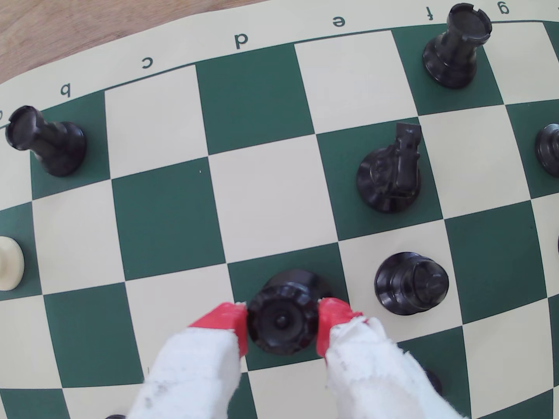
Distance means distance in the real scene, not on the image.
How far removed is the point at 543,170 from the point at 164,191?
0.140m

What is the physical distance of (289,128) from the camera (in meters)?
0.163

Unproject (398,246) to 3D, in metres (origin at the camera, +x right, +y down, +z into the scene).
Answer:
(0.039, 0.012, 0.155)

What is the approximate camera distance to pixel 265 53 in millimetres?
168

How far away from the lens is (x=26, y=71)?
17.7 centimetres

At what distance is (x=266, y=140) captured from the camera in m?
0.163

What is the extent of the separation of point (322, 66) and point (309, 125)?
0.077 ft

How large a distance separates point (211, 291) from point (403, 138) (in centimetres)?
8.0

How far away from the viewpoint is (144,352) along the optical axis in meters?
0.155

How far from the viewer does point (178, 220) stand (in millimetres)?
161

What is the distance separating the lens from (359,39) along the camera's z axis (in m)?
0.167

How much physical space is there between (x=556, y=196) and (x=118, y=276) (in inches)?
6.48

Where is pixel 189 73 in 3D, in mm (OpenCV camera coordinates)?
(-33, -51, 169)

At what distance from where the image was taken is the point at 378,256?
15.5 centimetres

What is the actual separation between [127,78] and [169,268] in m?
0.075

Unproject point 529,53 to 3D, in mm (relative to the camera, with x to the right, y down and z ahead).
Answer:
(104, -66, 162)

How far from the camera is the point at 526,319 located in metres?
0.147

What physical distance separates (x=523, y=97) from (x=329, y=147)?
0.267 feet
